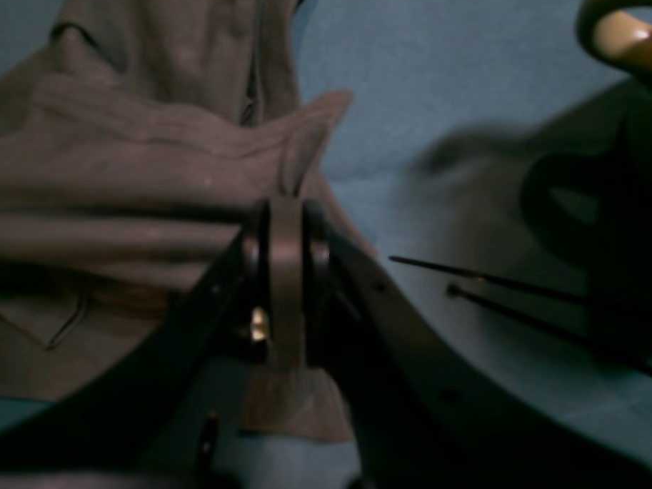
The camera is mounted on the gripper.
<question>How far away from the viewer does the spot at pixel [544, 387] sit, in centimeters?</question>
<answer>roughly 17.8 centimeters</answer>
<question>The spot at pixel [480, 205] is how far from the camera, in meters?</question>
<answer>roughly 0.180 meters</answer>
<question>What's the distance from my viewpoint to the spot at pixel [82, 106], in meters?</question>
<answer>roughly 0.159 meters</answer>
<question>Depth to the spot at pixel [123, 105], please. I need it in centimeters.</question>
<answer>roughly 16.1 centimeters</answer>
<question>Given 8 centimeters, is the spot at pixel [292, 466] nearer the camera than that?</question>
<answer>no</answer>
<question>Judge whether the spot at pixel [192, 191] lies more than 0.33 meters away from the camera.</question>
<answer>no</answer>
